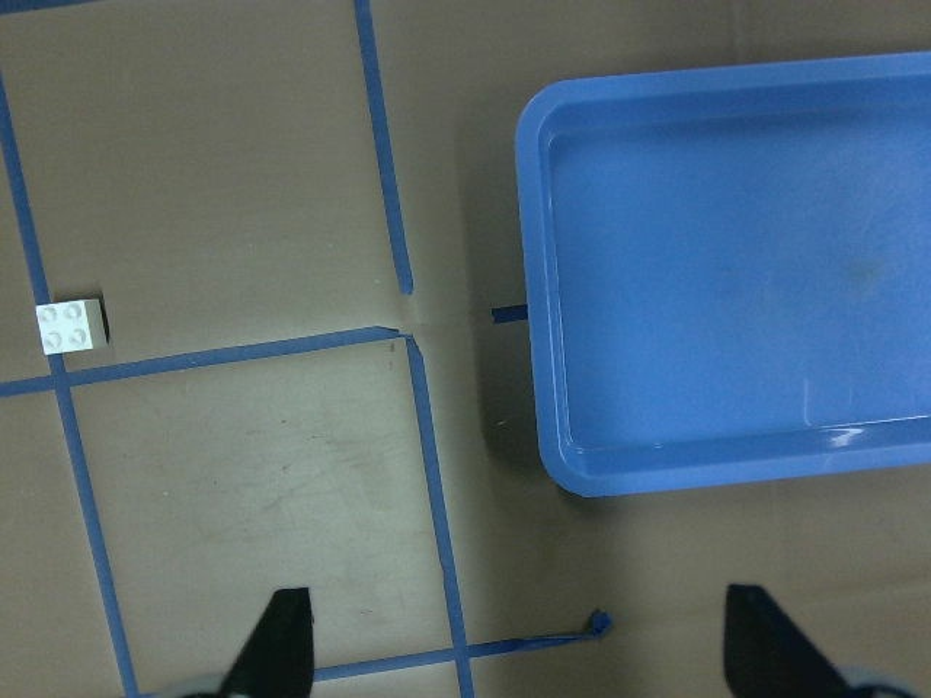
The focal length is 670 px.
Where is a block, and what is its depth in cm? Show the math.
Pixel: (69, 326)
Endpoints: (40, 331), (102, 321)
Apparent span = √((102 − 40)² + (331 − 321)²) = 63 px
True span ≈ 4.1 cm
Distance from the camera = focal length × true span ÷ apparent span = 670 × 4.1 ÷ 63 = 43.6 cm
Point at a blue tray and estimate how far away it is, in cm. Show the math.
Pixel: (725, 221)
Endpoints: (720, 69), (752, 481)
Apparent span = √((752 − 720)² + (481 − 69)²) = 413 px
True span ≈ 26.6 cm
Distance from the camera = focal length × true span ÷ apparent span = 670 × 26.6 ÷ 413 = 43.2 cm
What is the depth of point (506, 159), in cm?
45.1
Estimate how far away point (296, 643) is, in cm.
13.1
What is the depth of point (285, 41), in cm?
43.8
